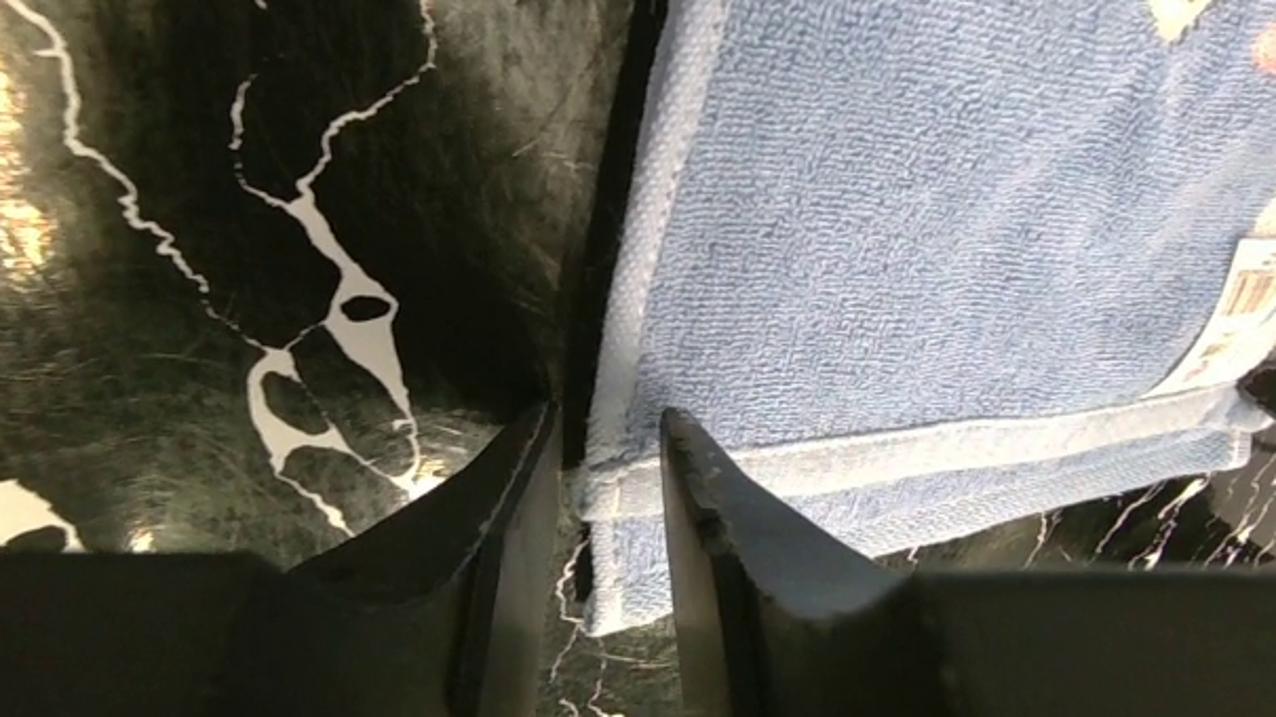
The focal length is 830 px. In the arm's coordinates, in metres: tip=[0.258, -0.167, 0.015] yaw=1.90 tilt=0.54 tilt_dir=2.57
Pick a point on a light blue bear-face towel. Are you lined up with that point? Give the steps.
Light blue bear-face towel: pixel (962, 154)
Spot straight below the gripper: (601, 425)
Gap right in the picture ≈ 0.070 m
Gap up in the picture ≈ 0.044 m
Picture right, in the arm's axes = (cos(yaw), sin(yaw)) = (cos(1.90), sin(1.90)) = (-0.323, 0.946)
Picture up, in the arm's axes = (-sin(yaw), cos(yaw)) = (-0.946, -0.323)
Move = gap right × picture right + gap up × picture up = 0.070 × (-0.323, 0.946) + 0.044 × (-0.946, -0.323) = (-0.064, 0.052) m
Target = tip + move = (0.258, -0.167) + (-0.064, 0.052) = (0.194, -0.115) m
Distance to move = √((-0.064)² + 0.052²) = 0.082 m
Lined up (within 0.02 m)? 0.082 ≥ 0.02, so no
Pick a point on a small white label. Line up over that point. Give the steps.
Small white label: pixel (1239, 338)
Spot straight below the gripper: (601, 425)
Gap right in the picture ≈ 0.190 m
Gap up in the picture ≈ -0.024 m (measured in the arm's xy plane; from this camera angle, the point appears above the landing spot)
Picture right, in the arm's axes = (cos(yaw), sin(yaw)) = (cos(1.90), sin(1.90)) = (-0.323, 0.946)
Picture up, in the arm's axes = (-sin(yaw), cos(yaw)) = (-0.946, -0.323)
Move = gap right × picture right + gap up × picture up = 0.190 × (-0.323, 0.946) + (-0.024) × (-0.946, -0.323) = (-0.039, 0.187) m
Target = tip + move = (0.258, -0.167) + (-0.039, 0.187) = (0.219, 0.020) m
Distance to move = √((-0.039)² + 0.187²) = 0.191 m
Lined up already (within 0.02 m)? 0.191 ≥ 0.02, so no
